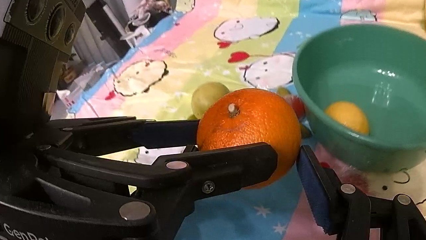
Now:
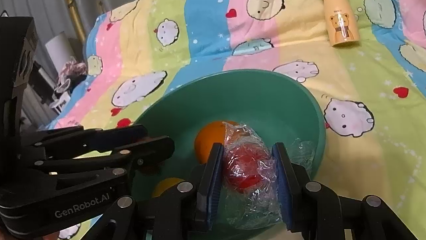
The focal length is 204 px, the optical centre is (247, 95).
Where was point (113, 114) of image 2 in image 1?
[222, 47]
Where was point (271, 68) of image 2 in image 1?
hidden
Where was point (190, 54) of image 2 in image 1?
[299, 8]
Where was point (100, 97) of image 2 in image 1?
[196, 31]
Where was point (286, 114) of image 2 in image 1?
[421, 71]
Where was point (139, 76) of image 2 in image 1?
[242, 18]
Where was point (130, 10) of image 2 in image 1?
out of view
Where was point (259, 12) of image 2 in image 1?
out of view
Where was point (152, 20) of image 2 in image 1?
out of view
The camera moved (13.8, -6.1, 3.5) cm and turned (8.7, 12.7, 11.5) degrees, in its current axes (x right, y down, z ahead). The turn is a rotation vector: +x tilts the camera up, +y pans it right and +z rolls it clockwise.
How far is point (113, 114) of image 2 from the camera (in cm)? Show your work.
Same point in image 1: (222, 47)
Lens distortion: too large to triangulate
Depth ≈ 38.5 cm
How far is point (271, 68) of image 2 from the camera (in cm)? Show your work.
Same point in image 1: hidden, so can't triangulate
Depth ≈ 37.6 cm
